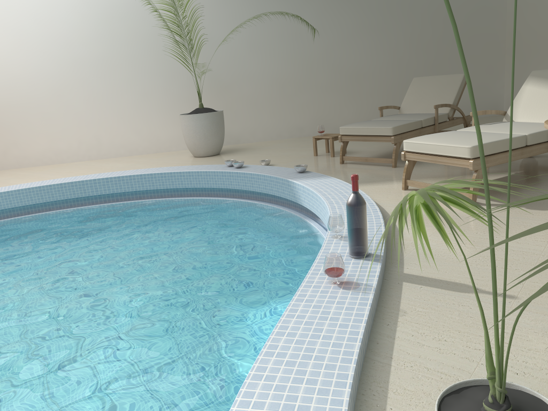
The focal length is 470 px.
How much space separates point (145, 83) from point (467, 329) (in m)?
7.00

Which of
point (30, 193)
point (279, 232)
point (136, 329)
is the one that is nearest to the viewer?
point (136, 329)

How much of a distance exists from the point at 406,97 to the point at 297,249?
3535 millimetres

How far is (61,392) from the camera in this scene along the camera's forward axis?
85.0 inches

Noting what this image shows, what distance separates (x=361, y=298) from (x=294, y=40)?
663 centimetres

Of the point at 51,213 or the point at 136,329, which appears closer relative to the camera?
the point at 136,329

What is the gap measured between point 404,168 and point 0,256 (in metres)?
3.62

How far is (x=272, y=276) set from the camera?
3.19 m

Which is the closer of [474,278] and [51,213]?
[474,278]

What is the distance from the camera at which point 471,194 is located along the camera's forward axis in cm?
345

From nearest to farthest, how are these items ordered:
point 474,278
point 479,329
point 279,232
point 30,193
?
point 479,329, point 474,278, point 279,232, point 30,193

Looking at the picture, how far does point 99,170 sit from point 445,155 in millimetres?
4904

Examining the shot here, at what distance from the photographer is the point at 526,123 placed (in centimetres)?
410

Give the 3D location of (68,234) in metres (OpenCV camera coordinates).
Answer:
(-2.02, 0.29, 4.66)

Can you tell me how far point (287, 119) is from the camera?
817 centimetres

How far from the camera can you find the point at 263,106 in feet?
26.5

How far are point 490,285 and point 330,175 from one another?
283 cm

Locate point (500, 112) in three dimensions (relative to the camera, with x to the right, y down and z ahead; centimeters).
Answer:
(214, -89, 450)

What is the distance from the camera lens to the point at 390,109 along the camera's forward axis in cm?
836

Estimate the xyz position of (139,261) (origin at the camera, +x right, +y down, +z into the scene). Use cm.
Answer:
(-105, 44, 373)

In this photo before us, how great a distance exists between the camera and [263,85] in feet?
26.2

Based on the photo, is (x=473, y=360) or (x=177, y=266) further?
(x=177, y=266)

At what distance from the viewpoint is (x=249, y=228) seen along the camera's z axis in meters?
4.28
